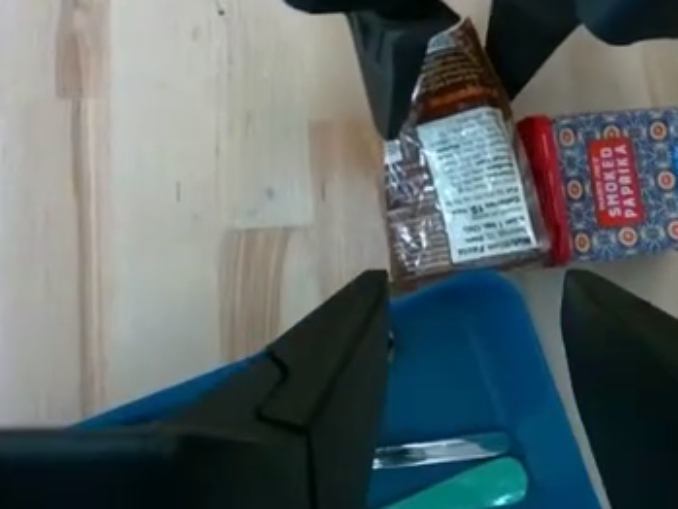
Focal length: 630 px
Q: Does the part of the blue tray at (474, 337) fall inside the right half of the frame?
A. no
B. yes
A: B
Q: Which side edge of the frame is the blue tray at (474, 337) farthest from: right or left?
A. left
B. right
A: A
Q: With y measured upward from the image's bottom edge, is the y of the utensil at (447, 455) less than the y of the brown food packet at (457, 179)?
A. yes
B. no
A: A
